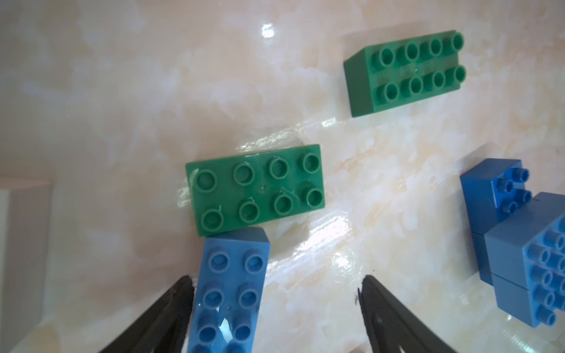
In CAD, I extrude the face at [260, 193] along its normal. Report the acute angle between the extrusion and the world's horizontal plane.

around 89°

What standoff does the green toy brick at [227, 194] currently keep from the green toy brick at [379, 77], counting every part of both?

around 4 centimeters

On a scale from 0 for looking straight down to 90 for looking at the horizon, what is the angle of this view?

around 18°

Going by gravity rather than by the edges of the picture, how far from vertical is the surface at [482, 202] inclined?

around 1°

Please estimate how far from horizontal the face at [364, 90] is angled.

around 85°

